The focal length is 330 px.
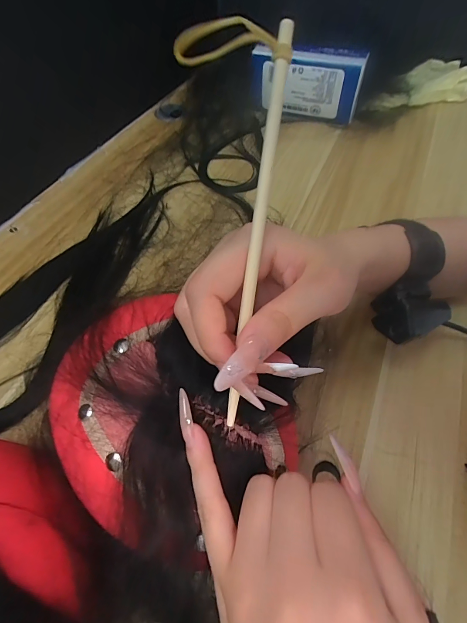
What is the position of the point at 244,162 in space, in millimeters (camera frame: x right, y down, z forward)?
(17, -229, 505)

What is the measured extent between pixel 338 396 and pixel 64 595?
233 mm

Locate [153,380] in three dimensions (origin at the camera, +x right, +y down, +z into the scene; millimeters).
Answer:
(-44, 38, 182)

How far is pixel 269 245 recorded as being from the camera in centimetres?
15.5

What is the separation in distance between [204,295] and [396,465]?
9.12 inches

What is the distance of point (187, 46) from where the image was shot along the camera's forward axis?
0.470ft

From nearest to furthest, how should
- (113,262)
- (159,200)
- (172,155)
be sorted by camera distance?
(113,262) → (159,200) → (172,155)

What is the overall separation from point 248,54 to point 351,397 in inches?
22.04

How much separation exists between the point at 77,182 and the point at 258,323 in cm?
46.7

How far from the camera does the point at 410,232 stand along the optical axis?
0.257 metres

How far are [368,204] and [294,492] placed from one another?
44.5 cm

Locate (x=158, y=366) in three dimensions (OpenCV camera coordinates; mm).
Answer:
(-43, 31, 187)

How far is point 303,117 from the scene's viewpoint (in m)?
0.573

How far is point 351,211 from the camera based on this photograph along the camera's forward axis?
47.5 cm

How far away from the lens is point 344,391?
300 mm

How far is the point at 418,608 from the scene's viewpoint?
13.7 centimetres

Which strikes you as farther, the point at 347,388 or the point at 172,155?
the point at 172,155

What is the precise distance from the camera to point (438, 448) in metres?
0.278

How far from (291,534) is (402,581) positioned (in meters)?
0.054

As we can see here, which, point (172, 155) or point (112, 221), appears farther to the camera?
point (172, 155)

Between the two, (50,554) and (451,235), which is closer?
(50,554)

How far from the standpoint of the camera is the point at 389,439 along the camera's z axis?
27.8 cm

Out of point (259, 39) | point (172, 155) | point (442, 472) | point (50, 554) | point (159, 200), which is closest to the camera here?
point (259, 39)
